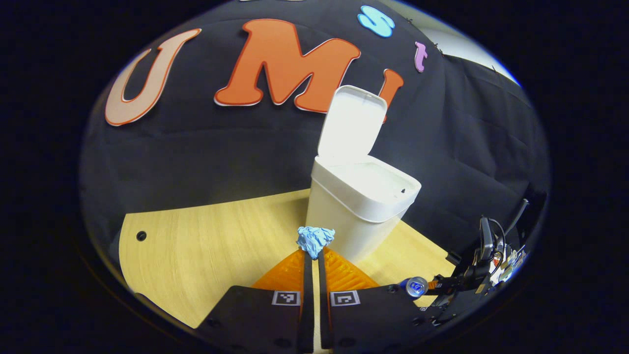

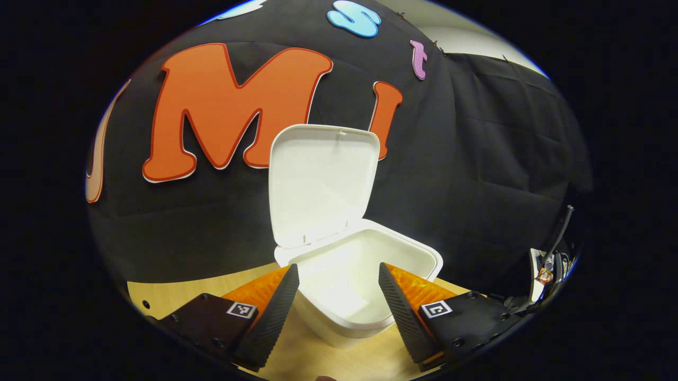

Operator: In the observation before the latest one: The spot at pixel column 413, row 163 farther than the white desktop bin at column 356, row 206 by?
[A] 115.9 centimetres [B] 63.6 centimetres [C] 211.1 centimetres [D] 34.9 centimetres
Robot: [B]
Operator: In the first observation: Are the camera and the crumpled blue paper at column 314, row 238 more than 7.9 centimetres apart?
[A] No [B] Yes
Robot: [B]
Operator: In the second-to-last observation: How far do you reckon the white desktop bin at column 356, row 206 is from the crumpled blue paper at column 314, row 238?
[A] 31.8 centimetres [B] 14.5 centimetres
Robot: [B]
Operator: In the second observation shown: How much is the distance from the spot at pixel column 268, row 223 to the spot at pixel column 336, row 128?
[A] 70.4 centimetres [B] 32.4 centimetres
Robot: [B]
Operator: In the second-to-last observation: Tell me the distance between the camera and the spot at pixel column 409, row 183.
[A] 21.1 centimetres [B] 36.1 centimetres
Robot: [B]
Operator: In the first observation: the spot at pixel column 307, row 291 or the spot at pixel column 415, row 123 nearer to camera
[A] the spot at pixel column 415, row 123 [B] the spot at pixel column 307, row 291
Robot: [B]
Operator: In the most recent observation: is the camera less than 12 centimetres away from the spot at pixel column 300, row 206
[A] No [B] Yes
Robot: [A]
